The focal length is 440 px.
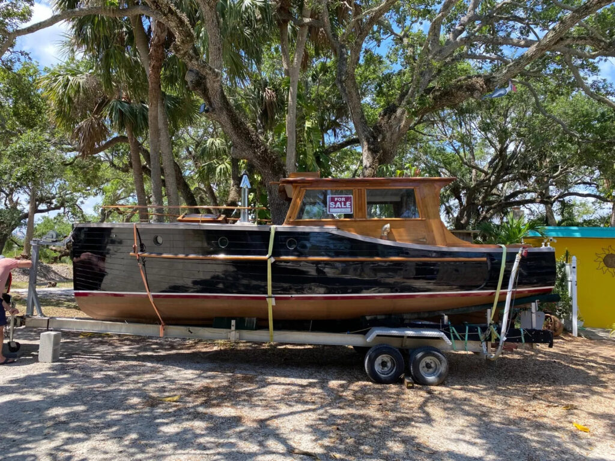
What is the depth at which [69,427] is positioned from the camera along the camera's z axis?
376 centimetres

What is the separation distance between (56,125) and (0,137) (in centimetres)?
263

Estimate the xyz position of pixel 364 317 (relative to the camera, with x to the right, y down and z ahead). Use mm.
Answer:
(752, 1150, 5773)

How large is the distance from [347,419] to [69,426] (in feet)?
8.20

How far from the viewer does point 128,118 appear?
10.8 meters

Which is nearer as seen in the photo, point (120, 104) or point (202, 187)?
point (120, 104)

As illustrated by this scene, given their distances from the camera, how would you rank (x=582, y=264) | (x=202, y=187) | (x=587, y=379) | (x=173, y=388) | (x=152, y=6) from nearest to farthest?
(x=173, y=388), (x=587, y=379), (x=152, y=6), (x=582, y=264), (x=202, y=187)

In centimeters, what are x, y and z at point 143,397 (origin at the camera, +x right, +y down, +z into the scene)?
(-171, 174, 454)

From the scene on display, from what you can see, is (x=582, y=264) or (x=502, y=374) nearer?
(x=502, y=374)

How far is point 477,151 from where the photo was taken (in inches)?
845

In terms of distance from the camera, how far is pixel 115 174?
25.0 meters

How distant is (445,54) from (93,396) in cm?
866

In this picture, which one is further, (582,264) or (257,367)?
(582,264)

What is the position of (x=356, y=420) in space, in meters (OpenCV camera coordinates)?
(0.47, 1.84, 4.21)

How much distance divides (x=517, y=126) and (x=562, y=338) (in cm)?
1008

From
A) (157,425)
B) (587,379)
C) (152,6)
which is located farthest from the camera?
(152,6)

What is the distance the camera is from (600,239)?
32.3 feet

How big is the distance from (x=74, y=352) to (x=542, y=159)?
59.6 ft

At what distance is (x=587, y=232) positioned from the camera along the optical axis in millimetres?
9656

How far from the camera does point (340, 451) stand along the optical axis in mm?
3553

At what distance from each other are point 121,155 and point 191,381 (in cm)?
1540

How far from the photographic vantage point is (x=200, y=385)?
16.6ft

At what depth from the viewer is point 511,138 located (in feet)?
55.7
